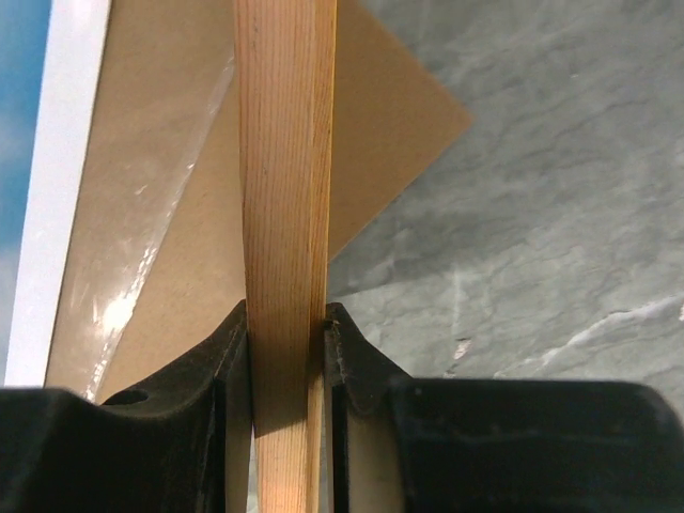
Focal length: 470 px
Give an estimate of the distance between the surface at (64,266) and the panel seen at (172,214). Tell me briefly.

About 4.4 centimeters.

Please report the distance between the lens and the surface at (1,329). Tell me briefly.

I'd estimate 15.9 centimeters.

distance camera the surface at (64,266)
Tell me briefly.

It's about 14.8 centimeters away.

